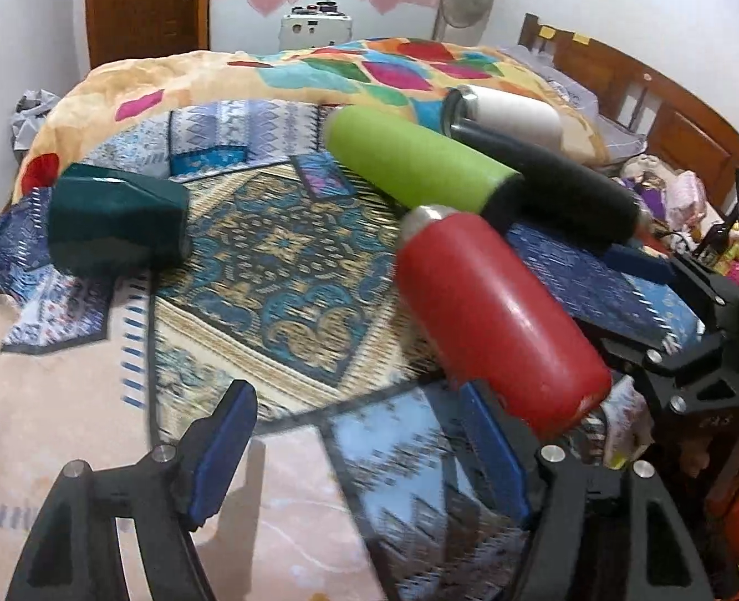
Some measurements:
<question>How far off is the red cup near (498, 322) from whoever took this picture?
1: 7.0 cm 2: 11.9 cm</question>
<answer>2</answer>
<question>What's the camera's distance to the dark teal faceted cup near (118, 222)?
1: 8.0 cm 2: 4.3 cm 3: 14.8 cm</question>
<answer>3</answer>
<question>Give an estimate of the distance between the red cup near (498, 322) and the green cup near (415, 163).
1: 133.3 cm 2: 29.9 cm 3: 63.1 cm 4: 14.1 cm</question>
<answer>4</answer>
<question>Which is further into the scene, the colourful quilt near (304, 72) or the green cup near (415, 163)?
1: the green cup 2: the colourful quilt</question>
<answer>2</answer>
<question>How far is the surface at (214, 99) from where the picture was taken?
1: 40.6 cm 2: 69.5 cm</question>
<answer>1</answer>
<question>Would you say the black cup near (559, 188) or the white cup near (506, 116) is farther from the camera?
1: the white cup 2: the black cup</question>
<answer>1</answer>
